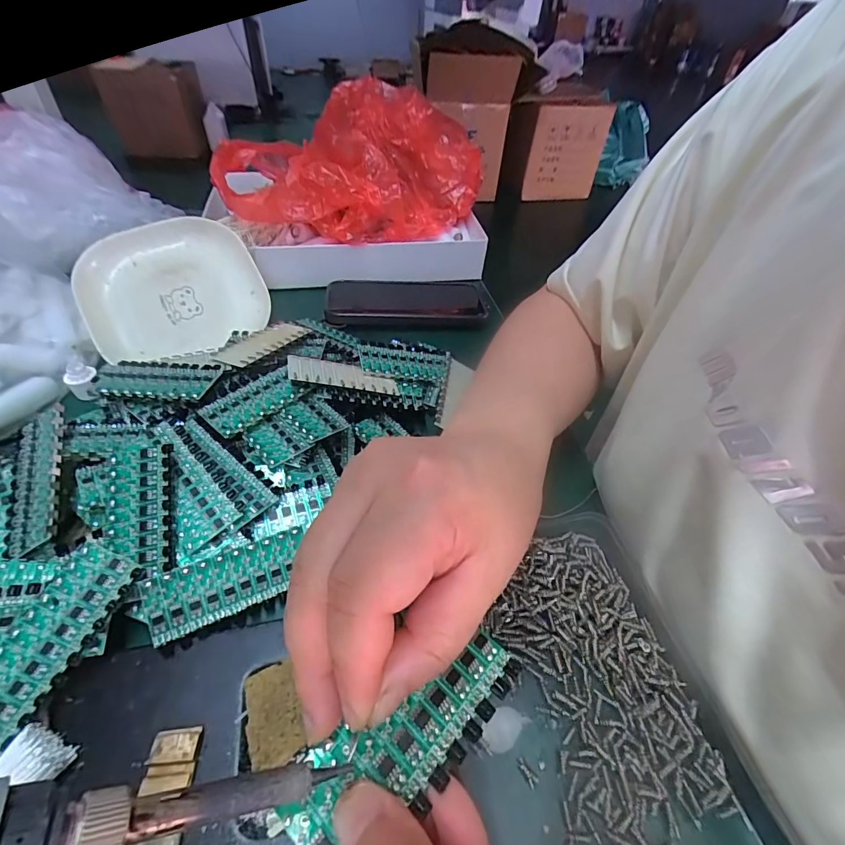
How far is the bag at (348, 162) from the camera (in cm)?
46.1
